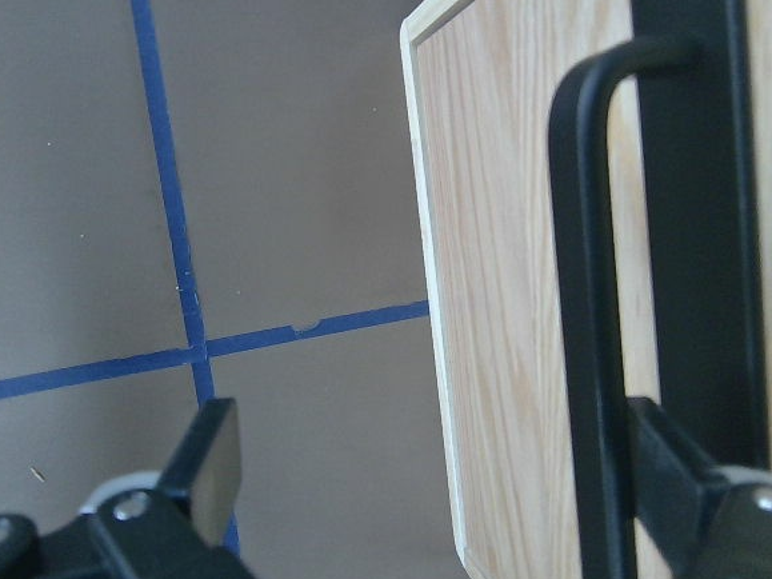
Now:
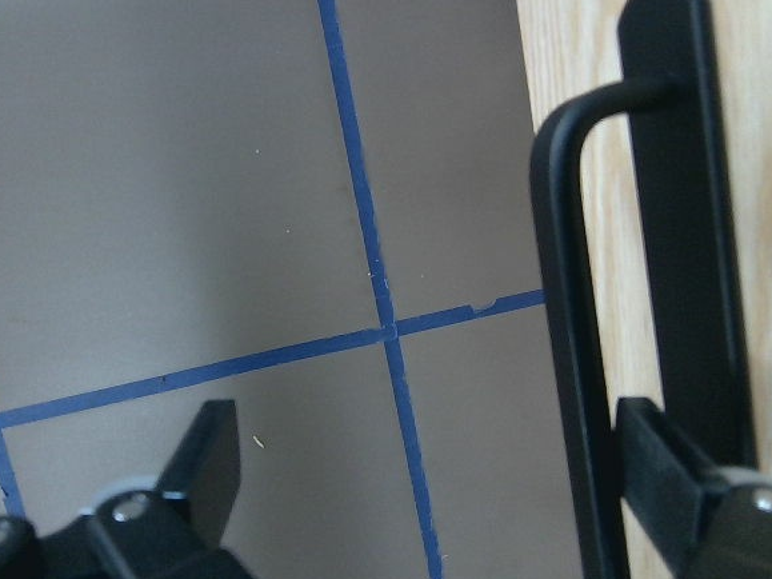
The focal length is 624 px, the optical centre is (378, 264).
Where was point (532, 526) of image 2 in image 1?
[354, 565]
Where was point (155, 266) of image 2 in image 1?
out of view
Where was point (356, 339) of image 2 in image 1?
[160, 360]
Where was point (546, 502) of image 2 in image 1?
[369, 539]
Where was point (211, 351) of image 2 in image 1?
out of view
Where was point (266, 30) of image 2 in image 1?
[65, 10]
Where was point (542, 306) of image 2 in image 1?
[369, 329]
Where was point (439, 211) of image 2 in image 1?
[259, 223]
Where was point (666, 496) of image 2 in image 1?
on the gripper
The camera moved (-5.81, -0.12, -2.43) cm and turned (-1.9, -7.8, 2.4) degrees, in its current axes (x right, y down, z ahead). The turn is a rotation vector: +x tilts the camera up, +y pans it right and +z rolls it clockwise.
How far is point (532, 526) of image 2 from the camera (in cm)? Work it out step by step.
Same point in image 1: (354, 565)
Lens distortion: small
Without the rotation = (354, 565) rotated by (1.9, 7.8, -2.4) degrees = (451, 540)
Parallax in x = 451 − 532 = -81 px
Pixels from centre = 451 − 378 = 73 px
Depth = (focal length × move right − pixels from centre × move ahead) ÷ parallax = (624 × (-5.81) − 73 × (-2.43)) ÷ (-81) = (-3625.44 − (-177.39)) ÷ (-81) = -3448.05 ÷ (-81) = 42.6 cm
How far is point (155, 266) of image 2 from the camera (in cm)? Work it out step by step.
Same point in image 1: out of view, so can't triangulate
Depth ≈ 36.7 cm
